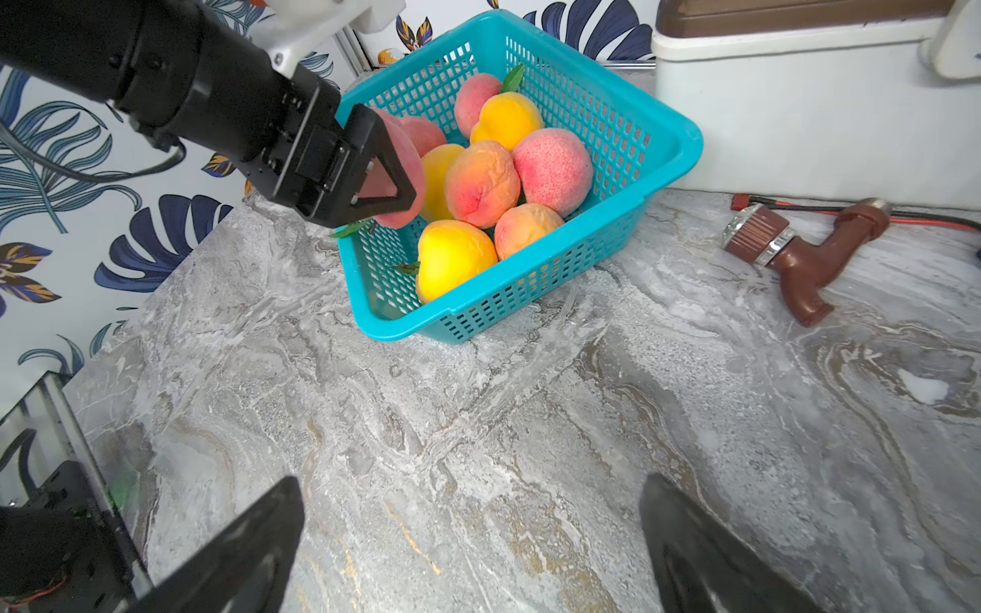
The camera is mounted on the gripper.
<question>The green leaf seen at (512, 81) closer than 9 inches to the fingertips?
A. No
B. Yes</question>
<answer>A</answer>
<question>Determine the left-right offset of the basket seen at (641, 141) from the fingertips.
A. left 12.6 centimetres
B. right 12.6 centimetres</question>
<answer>B</answer>
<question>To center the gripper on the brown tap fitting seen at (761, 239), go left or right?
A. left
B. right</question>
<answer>B</answer>
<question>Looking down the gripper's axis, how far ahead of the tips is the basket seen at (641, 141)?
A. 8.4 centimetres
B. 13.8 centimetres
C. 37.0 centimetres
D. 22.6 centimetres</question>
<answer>D</answer>
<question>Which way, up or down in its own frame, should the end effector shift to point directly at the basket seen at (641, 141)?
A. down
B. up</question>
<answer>B</answer>
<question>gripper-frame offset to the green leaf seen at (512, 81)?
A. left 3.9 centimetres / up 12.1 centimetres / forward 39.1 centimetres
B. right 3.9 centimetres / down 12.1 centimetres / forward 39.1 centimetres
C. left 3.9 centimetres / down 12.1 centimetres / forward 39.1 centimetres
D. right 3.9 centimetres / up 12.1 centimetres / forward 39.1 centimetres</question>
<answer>D</answer>
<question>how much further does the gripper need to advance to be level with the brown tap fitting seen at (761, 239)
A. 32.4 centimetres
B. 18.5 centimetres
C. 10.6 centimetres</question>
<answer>B</answer>
